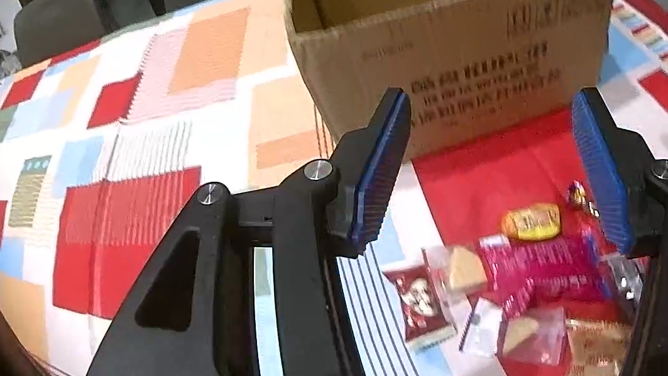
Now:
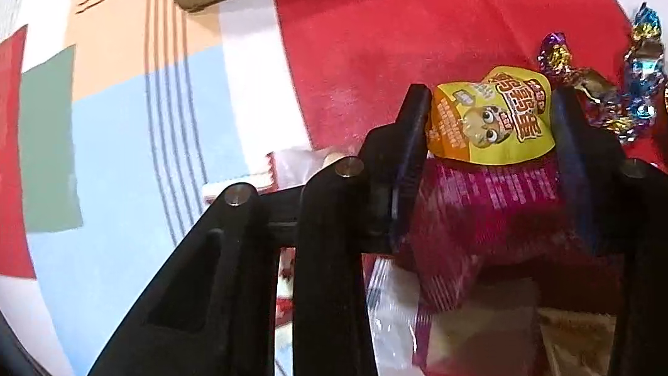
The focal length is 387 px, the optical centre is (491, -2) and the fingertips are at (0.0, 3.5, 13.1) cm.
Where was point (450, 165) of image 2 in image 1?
[518, 244]
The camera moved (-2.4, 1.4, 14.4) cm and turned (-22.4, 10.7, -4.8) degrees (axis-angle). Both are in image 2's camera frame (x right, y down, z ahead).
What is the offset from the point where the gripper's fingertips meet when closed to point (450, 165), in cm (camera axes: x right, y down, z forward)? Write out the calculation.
Same point in image 1: (518, 244)
Lens distortion: too large to triangulate
Depth: about 11.5 cm
Right of the camera: about -1.3 cm
Down from the camera: about 5.3 cm
Offset = (right, down, depth) - fingertips = (-1.3, 5.3, 11.5) - (0.0, 3.5, 13.1) = (-1.3, 1.8, -1.6) cm
Between the fingers? maybe
